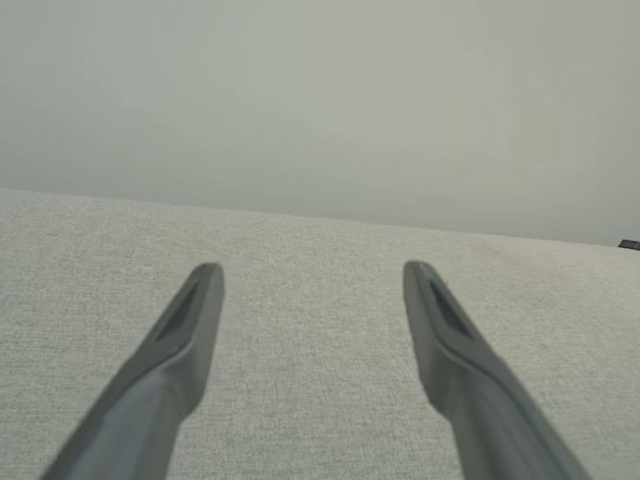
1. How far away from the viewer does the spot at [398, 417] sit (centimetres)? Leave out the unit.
25.6
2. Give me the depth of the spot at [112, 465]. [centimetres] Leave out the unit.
6.1
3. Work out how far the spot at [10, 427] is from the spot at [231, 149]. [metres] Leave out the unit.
0.489
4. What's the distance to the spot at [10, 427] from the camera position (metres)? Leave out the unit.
0.198
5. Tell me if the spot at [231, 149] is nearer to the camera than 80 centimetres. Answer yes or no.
yes
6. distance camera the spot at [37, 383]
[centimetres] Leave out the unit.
22.0
